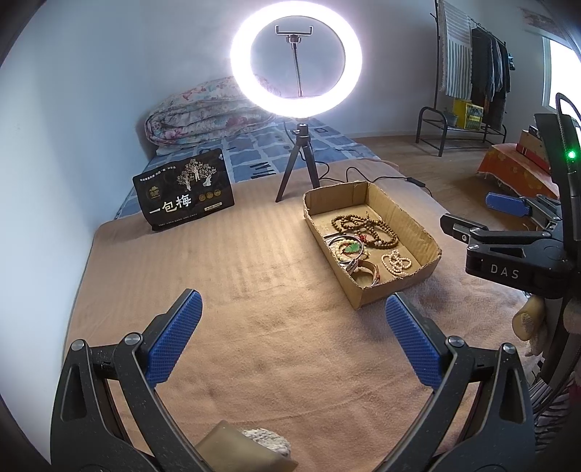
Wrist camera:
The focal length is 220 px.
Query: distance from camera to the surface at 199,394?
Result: Close to 9 in.
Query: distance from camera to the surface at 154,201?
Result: Close to 18 in.
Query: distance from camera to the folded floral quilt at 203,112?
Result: Close to 38 in.
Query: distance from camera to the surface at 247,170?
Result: Close to 29 in.
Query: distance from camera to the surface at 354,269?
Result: Close to 14 in.
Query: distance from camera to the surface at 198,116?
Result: Close to 38 in.
